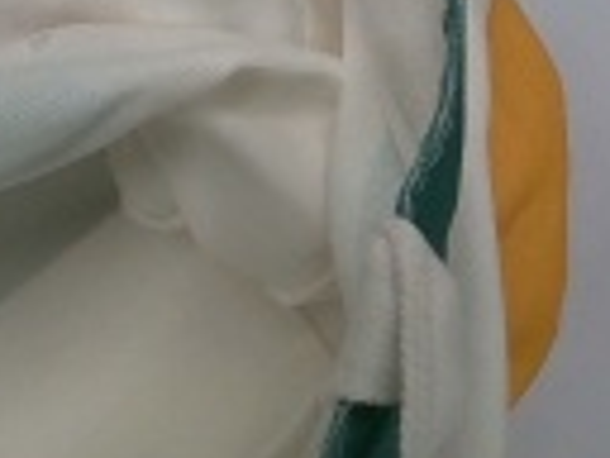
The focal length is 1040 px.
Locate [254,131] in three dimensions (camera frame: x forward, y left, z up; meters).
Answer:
(0.171, 0.009, 0.016)

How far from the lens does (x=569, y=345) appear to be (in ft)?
0.842

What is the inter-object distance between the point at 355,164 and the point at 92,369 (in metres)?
0.089

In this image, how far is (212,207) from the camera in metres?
0.186

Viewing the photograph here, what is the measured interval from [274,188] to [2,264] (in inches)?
3.22

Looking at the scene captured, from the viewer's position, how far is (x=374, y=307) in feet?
0.416

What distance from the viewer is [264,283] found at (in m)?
0.199

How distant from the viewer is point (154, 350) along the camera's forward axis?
9.11 inches

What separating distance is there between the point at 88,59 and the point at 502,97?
0.079m

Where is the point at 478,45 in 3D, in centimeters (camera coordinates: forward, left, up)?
(15.9, -2.5, 2.7)

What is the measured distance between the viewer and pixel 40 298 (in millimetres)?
227

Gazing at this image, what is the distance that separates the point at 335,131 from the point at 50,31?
5.0 cm

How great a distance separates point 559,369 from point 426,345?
142mm

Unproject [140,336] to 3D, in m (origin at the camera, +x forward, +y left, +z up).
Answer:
(0.231, 0.038, -0.024)

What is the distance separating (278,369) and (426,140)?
112 mm

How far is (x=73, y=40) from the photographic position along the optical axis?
0.155 meters

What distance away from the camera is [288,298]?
20.2 cm

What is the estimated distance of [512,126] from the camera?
19.4 centimetres
